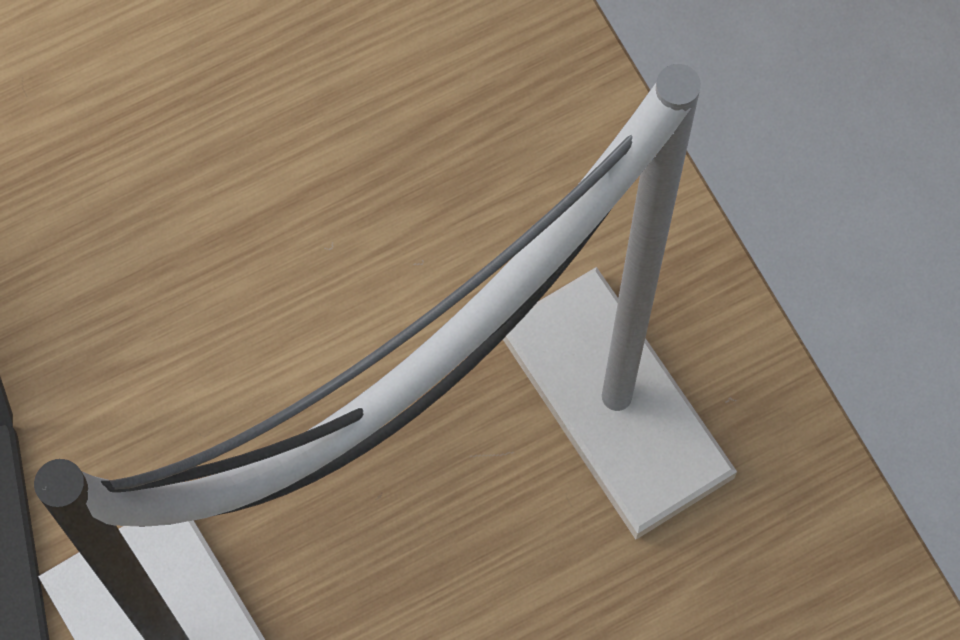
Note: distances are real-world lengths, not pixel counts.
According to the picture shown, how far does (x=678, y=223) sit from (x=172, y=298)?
0.226m

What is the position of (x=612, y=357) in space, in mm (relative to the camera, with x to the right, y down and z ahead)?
(53, 15, 899)

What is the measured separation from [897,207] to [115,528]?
1237 mm

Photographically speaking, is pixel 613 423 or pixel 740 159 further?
pixel 740 159

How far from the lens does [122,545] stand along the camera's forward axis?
0.725 metres

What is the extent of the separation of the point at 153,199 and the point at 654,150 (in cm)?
38.0

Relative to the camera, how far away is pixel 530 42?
1031 millimetres

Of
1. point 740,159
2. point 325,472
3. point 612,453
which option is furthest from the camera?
point 740,159

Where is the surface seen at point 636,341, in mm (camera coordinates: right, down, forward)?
(60, 8, 871)

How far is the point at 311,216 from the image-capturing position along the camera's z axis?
1.003m

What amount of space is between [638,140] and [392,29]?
373 millimetres

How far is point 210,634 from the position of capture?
0.928 m

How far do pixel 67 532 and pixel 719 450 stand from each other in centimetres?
35.2

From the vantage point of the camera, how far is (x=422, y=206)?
1005 millimetres

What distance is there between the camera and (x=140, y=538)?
3.086 ft

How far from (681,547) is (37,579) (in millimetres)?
270

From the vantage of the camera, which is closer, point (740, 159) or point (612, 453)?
point (612, 453)

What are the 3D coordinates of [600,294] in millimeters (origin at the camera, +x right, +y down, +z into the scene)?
(52, -11, 975)

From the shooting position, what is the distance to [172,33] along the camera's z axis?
3.387ft

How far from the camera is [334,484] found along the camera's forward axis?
96.4 centimetres

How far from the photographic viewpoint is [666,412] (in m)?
0.958

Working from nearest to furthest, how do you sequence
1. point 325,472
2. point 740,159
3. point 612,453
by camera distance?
1. point 325,472
2. point 612,453
3. point 740,159

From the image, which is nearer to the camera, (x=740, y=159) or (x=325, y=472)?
(x=325, y=472)
